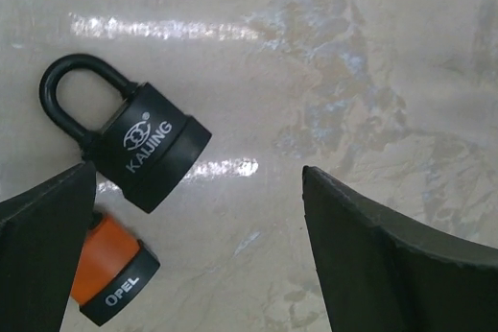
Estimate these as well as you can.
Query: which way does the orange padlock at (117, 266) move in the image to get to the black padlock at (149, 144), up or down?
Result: up
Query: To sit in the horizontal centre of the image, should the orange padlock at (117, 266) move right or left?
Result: right
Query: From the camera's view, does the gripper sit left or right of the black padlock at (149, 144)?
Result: right
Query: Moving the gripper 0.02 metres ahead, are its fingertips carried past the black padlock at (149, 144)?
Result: no
